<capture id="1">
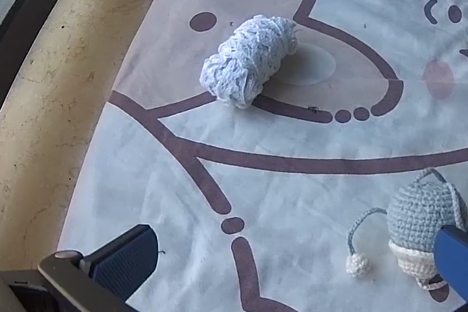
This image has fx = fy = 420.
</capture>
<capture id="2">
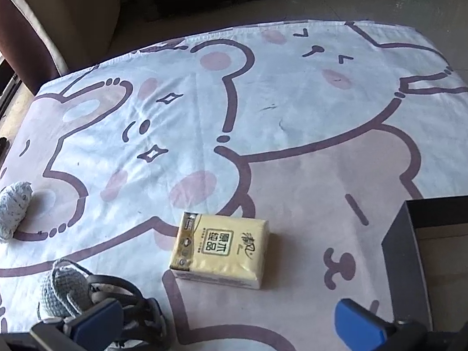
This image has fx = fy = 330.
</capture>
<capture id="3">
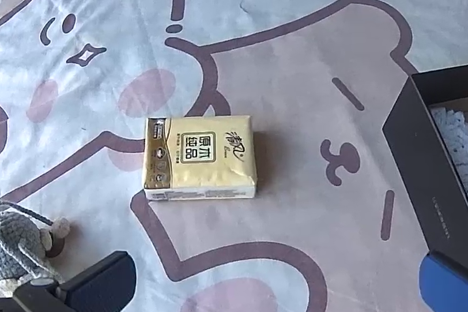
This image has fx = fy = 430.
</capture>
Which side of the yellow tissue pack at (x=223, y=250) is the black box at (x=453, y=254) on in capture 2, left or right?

Right

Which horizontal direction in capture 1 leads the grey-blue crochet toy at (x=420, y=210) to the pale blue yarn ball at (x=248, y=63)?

Left

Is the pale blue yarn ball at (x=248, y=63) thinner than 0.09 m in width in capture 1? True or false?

True

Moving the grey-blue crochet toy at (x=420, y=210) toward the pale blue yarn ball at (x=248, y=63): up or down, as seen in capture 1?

Up

